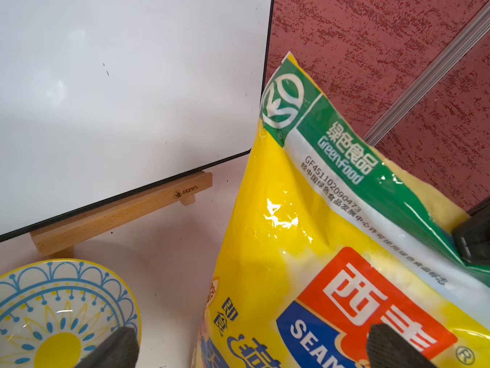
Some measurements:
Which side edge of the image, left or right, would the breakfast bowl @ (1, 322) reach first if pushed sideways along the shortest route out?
Left.

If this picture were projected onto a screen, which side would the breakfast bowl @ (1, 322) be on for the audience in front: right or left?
Left.

